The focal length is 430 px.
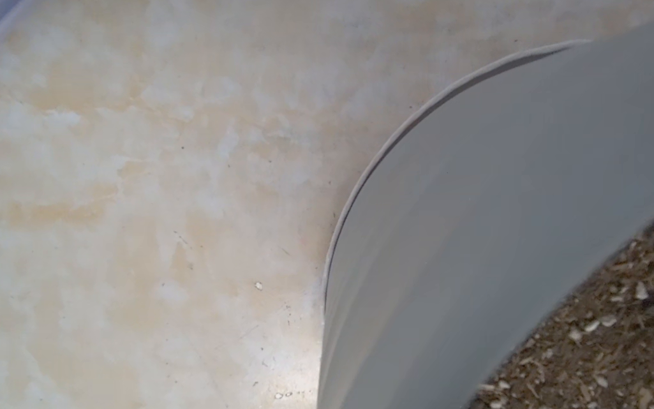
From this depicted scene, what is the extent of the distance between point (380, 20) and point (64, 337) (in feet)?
0.719

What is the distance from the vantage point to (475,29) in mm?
197

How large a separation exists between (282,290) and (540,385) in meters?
0.125

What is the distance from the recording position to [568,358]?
12.9cm

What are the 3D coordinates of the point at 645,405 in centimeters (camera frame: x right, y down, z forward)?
(9.7, 5.8, 12.8)

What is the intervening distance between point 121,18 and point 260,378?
17.6 cm

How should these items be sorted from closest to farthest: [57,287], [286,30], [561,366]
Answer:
[561,366] → [286,30] → [57,287]

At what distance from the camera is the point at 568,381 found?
12.9 cm

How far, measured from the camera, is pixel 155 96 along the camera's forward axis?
19.8cm

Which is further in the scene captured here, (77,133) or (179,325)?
(179,325)

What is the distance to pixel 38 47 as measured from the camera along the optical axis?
0.193 meters

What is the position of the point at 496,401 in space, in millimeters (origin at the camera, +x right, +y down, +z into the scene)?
(54, 59, 131)

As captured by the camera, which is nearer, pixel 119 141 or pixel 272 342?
pixel 119 141

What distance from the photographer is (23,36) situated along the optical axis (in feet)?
0.629

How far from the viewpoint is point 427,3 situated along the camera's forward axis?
0.638 feet

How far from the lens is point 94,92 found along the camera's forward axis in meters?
0.198

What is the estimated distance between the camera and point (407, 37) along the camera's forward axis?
196mm

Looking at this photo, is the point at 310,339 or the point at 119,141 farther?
the point at 310,339

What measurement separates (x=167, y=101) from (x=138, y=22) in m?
0.032

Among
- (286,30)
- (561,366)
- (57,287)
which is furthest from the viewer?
(57,287)

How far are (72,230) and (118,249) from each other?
0.96 inches

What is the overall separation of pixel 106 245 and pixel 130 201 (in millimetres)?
26

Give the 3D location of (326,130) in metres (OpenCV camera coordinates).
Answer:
(-0.001, -0.030, 0.203)
